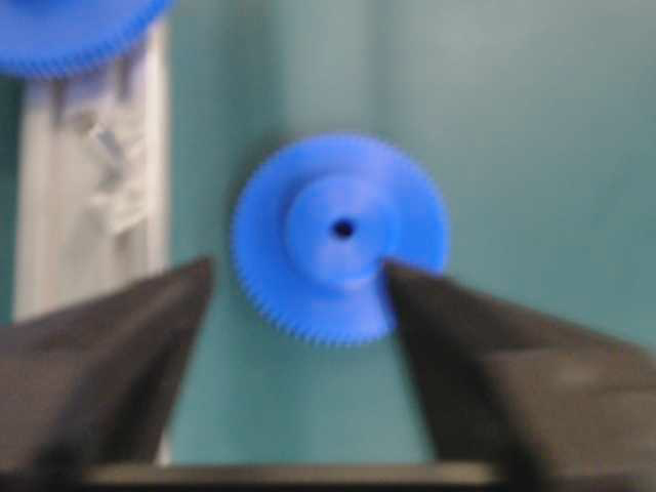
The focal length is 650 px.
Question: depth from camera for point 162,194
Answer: 322 mm from the camera.

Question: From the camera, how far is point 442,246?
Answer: Close to 302 mm.

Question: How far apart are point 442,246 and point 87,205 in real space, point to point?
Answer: roughly 171 mm

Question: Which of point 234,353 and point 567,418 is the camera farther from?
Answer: Point 234,353 is further.

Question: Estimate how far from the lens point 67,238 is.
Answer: The depth is 309 mm.

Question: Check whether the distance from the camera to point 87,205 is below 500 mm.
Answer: yes

